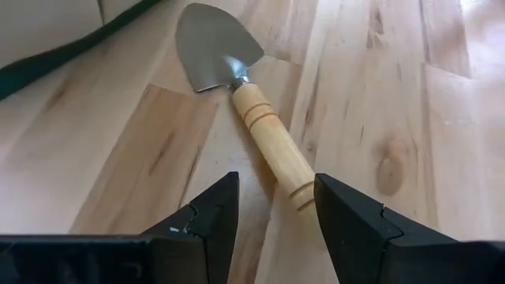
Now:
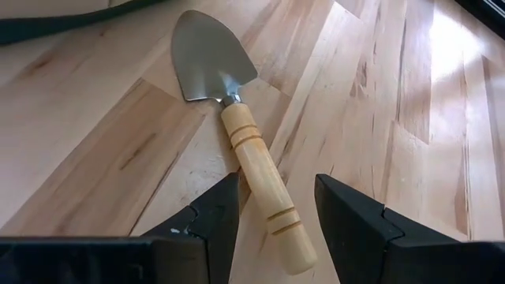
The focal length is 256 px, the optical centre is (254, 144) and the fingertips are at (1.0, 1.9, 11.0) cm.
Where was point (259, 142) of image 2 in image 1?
[272, 119]
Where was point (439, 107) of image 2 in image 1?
[478, 34]
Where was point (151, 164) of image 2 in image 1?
[176, 163]
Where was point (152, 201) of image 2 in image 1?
[185, 198]
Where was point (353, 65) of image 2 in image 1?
[364, 14]
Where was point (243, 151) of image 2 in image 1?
[257, 131]
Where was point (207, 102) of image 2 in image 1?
[218, 90]
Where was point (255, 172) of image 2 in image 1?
[271, 151]
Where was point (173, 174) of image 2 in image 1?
[199, 168]
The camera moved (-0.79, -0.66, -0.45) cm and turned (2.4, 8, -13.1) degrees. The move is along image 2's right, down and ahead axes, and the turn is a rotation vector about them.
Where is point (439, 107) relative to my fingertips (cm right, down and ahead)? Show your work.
Same point in image 1: (478, 34)
Lens distortion: small
Without the rotation = (478, 34) rotated by (-2.4, -8, 13.1) degrees = (434, 100)
Parallax in y = 100 − 107 = -7 px, too small to triangulate
Depth ≈ 25.7 cm
Right of the camera ≈ 18.8 cm
Down from the camera ≈ -3.7 cm
Offset = (right, down, depth) − fingertips = (18.8, -3.7, 25.7) − (1.0, 1.9, 11.0) = (17.8, -5.6, 14.7) cm
Between the fingers? no
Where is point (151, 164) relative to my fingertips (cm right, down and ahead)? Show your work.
Same point in image 1: (176, 163)
Lens distortion: small
Without the rotation = (176, 163) rotated by (-2.4, -8, 13.1) degrees = (131, 152)
Parallax in x = 131 − 151 = -20 px
Pixels from centre = 131 − 254 = -123 px
Depth = (focal length × move right − pixels from centre × move ahead) / parallax = (256 × (-0.79) − (-123) × (-0.45)) / (-20) = (-202.24 − 55.35) / (-20) = -257.59 / (-20) = 12.9 cm
Right of the camera = (x − centre x) × depth / focal length = (151 − 254) × 12.9 / 256 = -5.2 cm
Down from the camera = (y − centre y) × depth / focal length = (164 − 144) × 12.9 / 256 = 1.0 cm
Offset = (right, down, depth) − fingertips = (-5.2, 1.0, 12.9) − (1.0, 1.9, 11.0) = (-6.2, -0.9, 1.9) cm
Between the fingers? no
